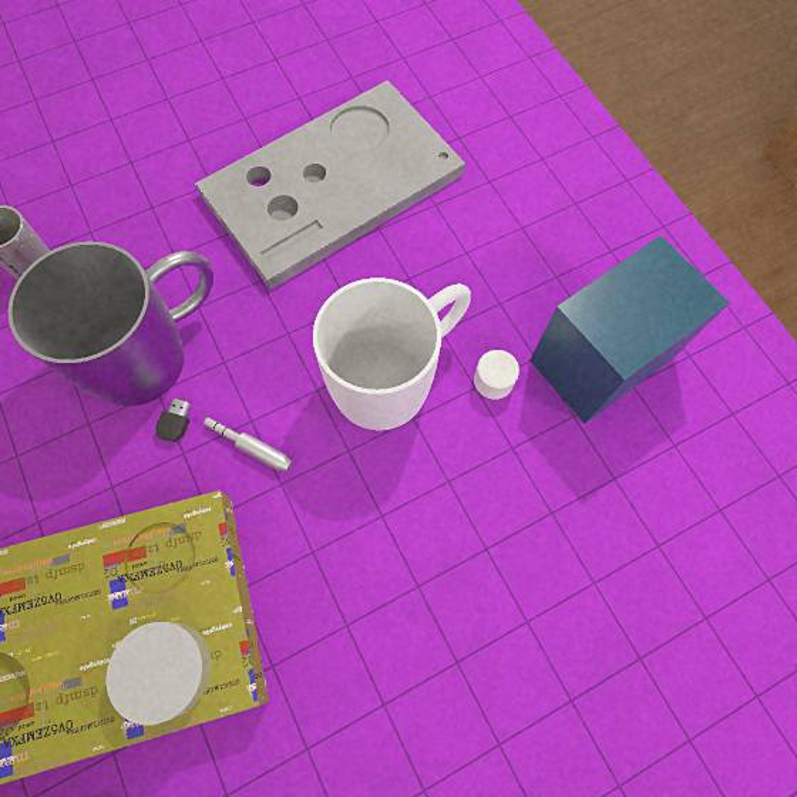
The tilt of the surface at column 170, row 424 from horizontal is 2 degrees.
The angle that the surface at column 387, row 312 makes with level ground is 88 degrees.
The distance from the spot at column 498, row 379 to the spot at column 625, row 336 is 9.3 cm.
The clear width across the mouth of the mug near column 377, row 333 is 7.4 cm.
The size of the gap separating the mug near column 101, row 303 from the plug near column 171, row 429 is 1.0 cm.
